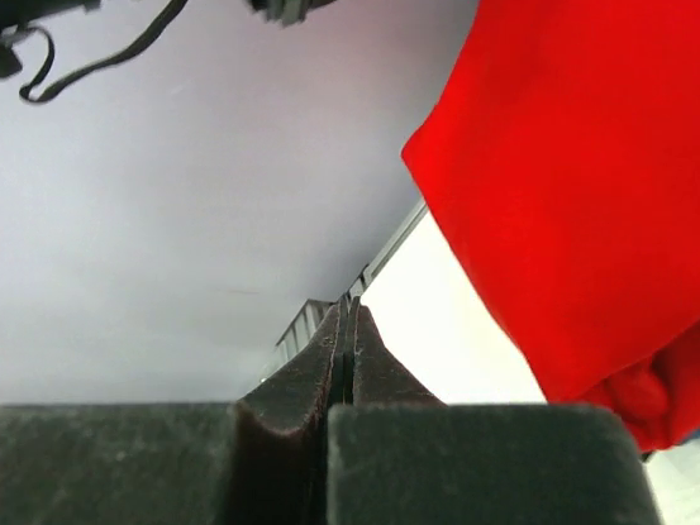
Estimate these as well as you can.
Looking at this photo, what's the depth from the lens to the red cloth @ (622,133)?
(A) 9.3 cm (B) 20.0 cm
(B)
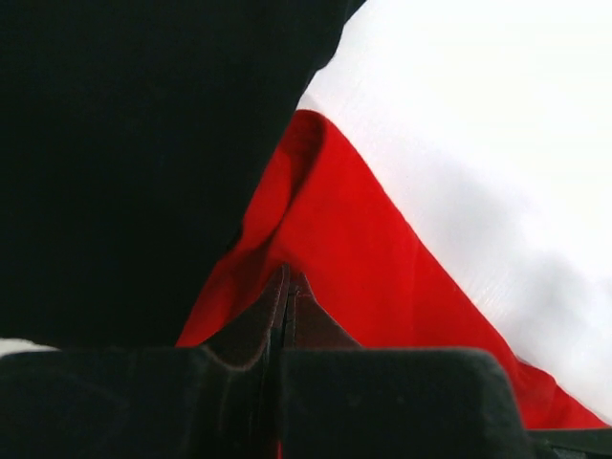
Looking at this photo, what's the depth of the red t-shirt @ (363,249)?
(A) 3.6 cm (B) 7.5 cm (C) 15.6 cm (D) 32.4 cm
(C)
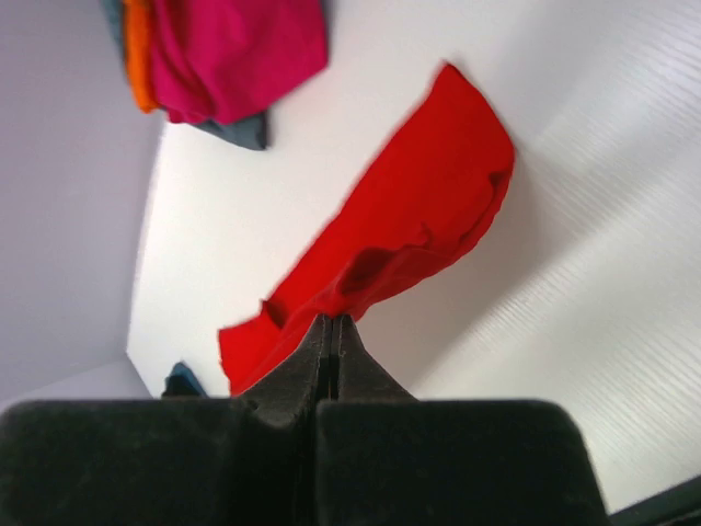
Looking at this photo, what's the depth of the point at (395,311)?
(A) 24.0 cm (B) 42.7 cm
(B)
